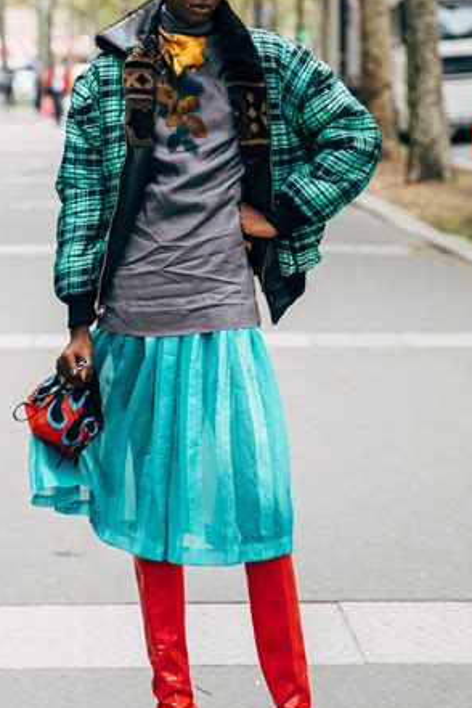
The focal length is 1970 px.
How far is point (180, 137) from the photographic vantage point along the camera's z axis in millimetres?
3935

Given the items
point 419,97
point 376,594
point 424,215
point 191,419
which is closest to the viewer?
point 191,419

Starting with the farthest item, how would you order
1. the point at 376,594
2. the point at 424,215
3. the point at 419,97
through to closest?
1. the point at 419,97
2. the point at 424,215
3. the point at 376,594

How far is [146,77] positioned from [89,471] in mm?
811

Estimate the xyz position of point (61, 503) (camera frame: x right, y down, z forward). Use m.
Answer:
(-0.36, 0.31, 4.11)

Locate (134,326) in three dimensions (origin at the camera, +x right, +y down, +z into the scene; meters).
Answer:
(-0.21, -0.06, 4.00)

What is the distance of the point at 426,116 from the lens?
2383 centimetres

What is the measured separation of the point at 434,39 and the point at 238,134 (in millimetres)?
20479

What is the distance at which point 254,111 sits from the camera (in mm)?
3940

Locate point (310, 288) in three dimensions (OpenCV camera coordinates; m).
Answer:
(0.51, -0.45, 13.47)

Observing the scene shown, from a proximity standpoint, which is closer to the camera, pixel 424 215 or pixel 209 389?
pixel 209 389

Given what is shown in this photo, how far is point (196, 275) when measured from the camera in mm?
3947

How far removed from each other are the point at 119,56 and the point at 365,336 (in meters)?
7.27

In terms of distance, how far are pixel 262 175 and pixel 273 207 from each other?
0.24 ft

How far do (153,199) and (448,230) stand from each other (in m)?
14.2

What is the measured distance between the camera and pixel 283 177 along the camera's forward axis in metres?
4.05

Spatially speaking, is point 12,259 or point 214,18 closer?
point 214,18

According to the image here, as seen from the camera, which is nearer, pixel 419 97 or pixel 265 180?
pixel 265 180

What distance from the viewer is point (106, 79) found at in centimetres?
396

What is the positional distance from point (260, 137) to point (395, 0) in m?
35.6

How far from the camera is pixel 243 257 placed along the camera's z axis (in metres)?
4.01

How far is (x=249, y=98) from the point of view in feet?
12.9

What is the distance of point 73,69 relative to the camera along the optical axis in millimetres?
61192
